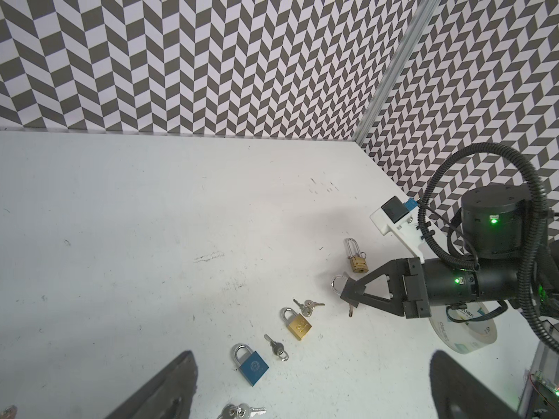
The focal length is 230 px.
What's the remaining forward stroke to the single key? (in cm) A rough figure will do. 14
Is the tape roll within a radius of 70 cm around the gripper fingertips? Yes or no? Yes
Relative to the hand, does the blue padlock seen at column 252, row 366 fall on the left or right? left
How far apart are the jaw tips and the gold padlock seen at column 298, row 326? (in cm) A rough figure will do. 23
What's the forward offset of the blue padlock seen at column 252, row 366 from the fingertips along the tool axis? (in cm) A rough figure will do. 11
